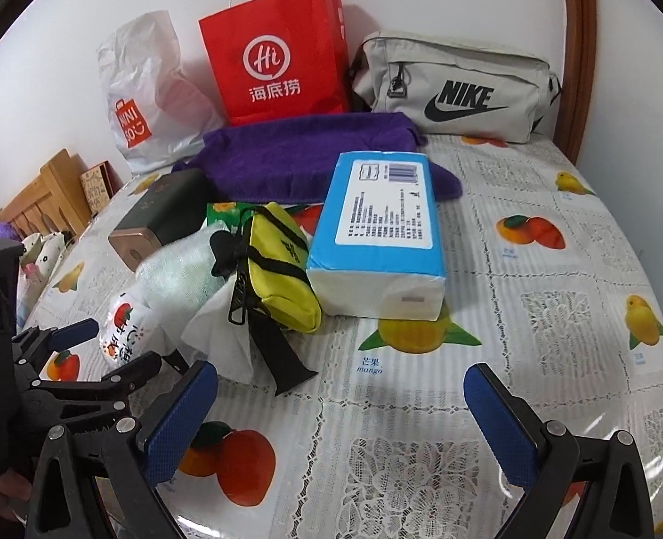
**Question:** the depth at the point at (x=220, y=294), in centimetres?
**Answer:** 18.1 centimetres

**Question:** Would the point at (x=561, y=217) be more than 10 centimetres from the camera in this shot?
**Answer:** Yes

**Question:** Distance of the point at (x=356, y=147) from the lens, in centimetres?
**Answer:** 39.7 centimetres

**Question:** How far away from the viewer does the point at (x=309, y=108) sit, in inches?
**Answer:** 17.6 inches

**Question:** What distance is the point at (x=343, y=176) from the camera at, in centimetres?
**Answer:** 24.5 centimetres

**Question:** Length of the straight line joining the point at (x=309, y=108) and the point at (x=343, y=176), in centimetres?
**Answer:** 28.9 centimetres

